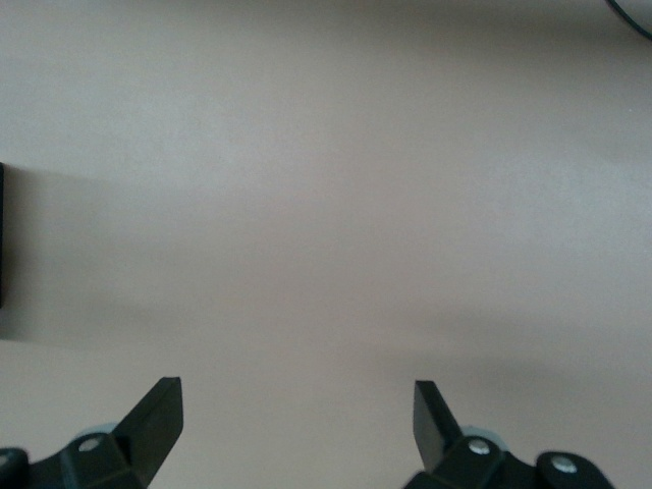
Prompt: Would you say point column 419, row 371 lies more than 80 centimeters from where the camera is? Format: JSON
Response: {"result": false}

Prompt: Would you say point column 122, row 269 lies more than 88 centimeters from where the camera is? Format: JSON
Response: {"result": false}

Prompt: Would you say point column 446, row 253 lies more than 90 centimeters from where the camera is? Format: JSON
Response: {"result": false}

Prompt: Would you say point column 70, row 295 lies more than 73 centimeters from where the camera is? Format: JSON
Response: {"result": false}

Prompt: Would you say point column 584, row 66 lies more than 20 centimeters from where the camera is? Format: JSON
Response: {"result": true}

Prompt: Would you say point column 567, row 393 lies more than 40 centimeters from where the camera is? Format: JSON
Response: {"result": true}

